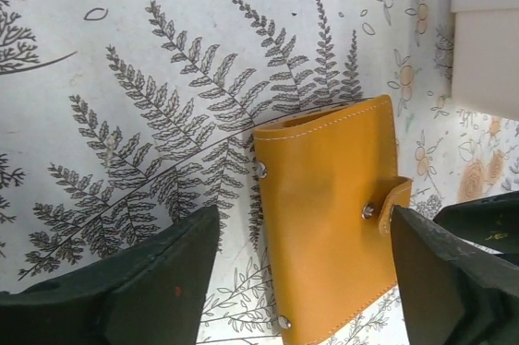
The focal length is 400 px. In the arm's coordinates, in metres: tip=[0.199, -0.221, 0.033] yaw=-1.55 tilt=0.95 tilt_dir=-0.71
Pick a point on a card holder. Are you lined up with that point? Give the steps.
Card holder: at (334, 186)
Spot straight below the gripper: (284, 209)
Gap right in the picture ≈ 0.024 m
Gap up in the picture ≈ 0.005 m
Picture right, in the arm's axes = (cos(yaw), sin(yaw)) = (cos(-1.55), sin(-1.55)) = (0.021, -1.000)
Picture up, in the arm's axes = (-sin(yaw), cos(yaw)) = (1.000, 0.021)
Move = gap right × picture right + gap up × picture up = 0.024 × (0.021, -1.000) + 0.005 × (1.000, 0.021) = (0.006, -0.024) m
Target = tip + move = (0.199, -0.221) + (0.006, -0.024) = (0.205, -0.245) m
Length of the move = √(0.006² + (-0.024)²) = 0.025 m
Lined up (within 0.02 m)? 0.025 ≥ 0.02, so no
